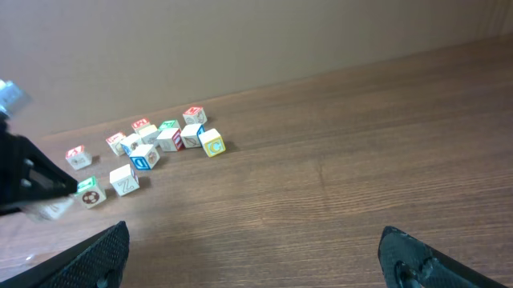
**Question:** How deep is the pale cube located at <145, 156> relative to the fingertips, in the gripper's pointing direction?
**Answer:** The pale cube located at <145, 156> is 29.4 centimeters ahead.

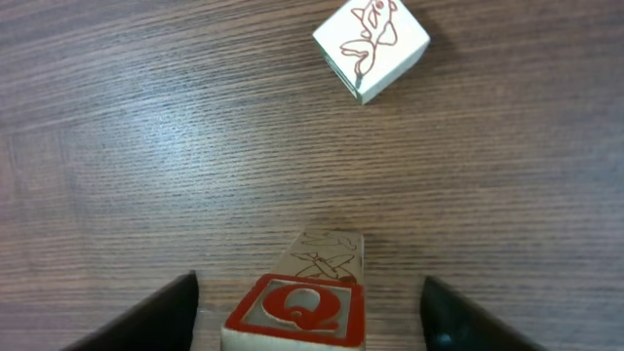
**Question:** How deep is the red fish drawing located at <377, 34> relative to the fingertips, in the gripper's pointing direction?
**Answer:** The red fish drawing located at <377, 34> is 5.0 centimeters ahead.

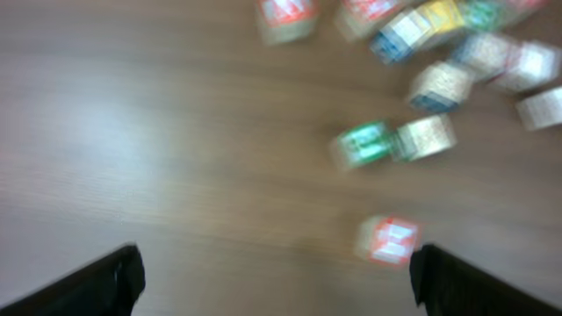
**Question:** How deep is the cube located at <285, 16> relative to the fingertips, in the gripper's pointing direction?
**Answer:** The cube located at <285, 16> is 22.0 centimeters ahead.

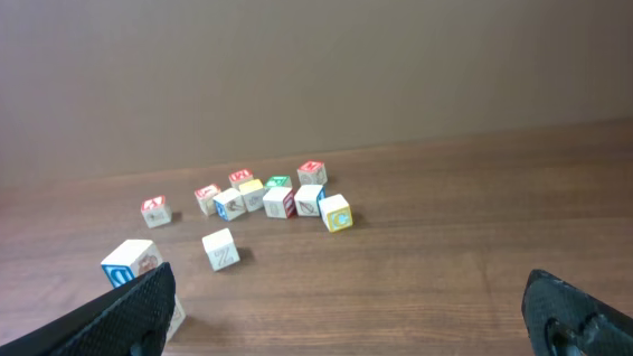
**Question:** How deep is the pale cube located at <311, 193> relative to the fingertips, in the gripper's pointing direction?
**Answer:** The pale cube located at <311, 193> is 33.2 centimeters ahead.

